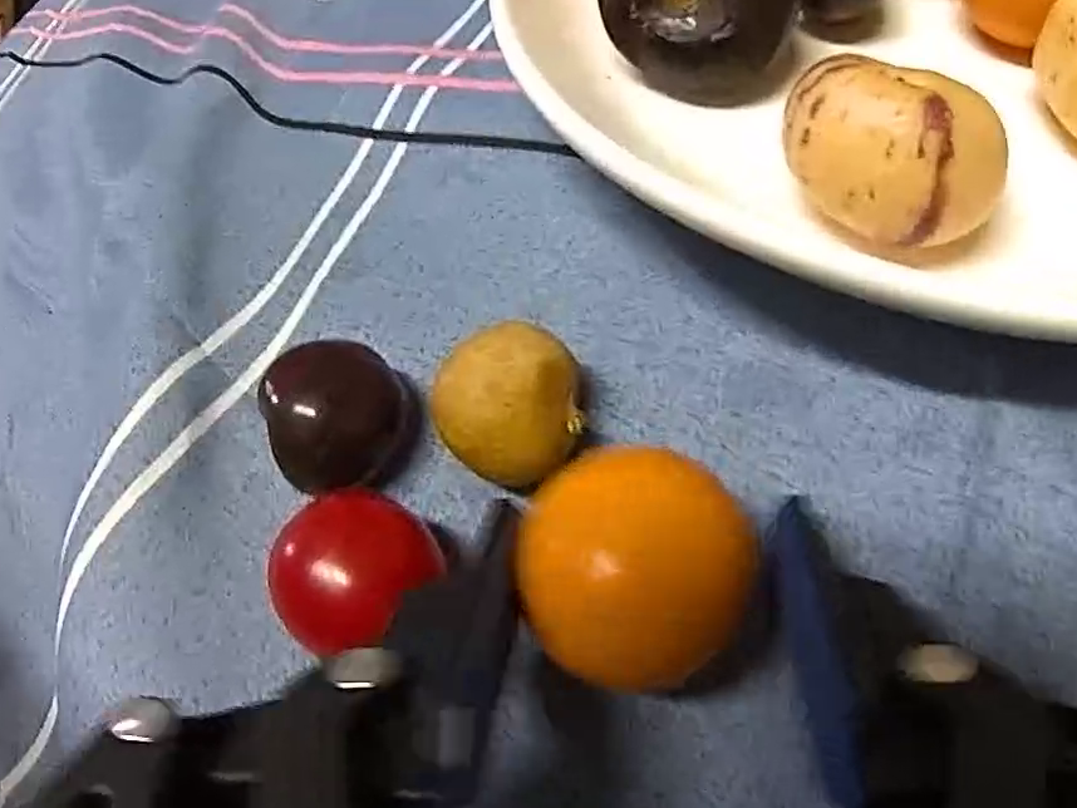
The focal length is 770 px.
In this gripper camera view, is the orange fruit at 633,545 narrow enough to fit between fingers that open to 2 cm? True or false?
False.
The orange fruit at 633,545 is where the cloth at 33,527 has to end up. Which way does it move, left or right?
right
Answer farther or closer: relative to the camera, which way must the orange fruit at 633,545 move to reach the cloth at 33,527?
farther
